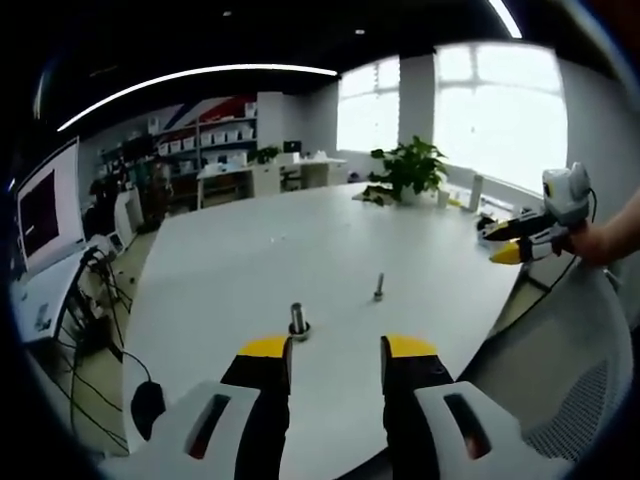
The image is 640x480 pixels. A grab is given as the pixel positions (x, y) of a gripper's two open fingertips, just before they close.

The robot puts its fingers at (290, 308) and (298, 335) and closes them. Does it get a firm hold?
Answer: Yes

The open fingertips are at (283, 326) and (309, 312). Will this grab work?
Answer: Yes

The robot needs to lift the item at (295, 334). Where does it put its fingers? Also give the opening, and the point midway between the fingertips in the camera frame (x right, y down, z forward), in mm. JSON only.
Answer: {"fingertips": [[277, 320], [319, 320]], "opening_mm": 66, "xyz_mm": [-53, 121, 316]}

